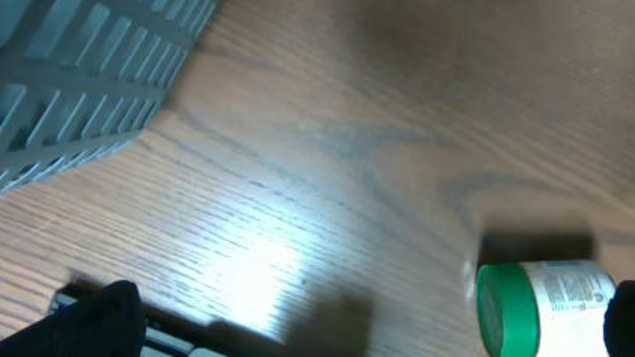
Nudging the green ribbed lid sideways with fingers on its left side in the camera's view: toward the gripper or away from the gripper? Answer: Away from the gripper.
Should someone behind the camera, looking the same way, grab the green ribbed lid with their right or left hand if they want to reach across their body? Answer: Left.
